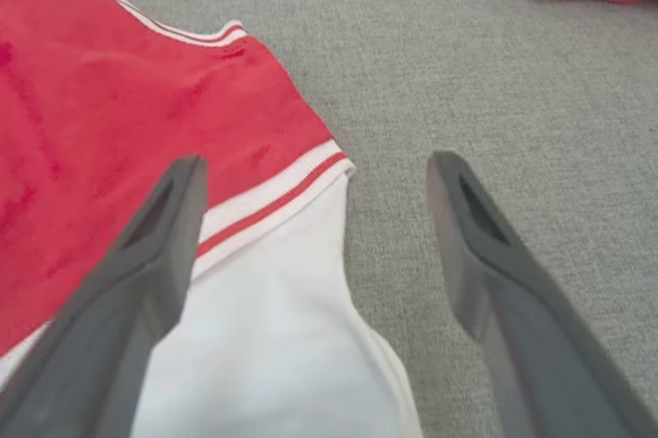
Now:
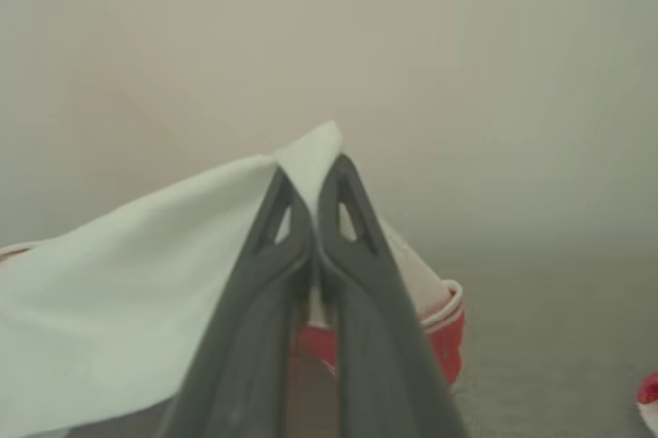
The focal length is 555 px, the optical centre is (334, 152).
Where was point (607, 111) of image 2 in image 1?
out of view
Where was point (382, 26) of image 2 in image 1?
out of view
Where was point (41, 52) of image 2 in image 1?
out of view
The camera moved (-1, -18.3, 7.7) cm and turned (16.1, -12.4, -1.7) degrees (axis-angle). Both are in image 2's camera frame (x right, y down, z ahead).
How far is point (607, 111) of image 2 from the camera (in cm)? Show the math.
In image 1: out of view, so can't triangulate
Depth ≈ 48.7 cm
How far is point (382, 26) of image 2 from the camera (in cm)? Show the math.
In image 1: out of view, so can't triangulate
Depth ≈ 47.8 cm
